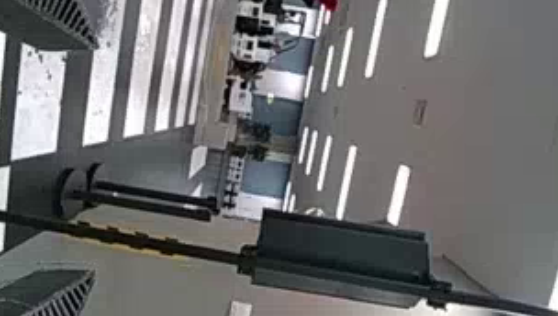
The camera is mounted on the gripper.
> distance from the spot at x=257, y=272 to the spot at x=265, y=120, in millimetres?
approximately 9195 millimetres
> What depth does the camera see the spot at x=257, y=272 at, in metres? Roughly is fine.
approximately 1.62 metres
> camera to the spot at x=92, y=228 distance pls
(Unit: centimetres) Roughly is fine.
approximately 158 centimetres
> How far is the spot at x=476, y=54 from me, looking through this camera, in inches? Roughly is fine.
approximately 131 inches
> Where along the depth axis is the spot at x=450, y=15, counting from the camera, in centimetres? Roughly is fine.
approximately 391 centimetres
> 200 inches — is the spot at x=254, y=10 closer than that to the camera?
no
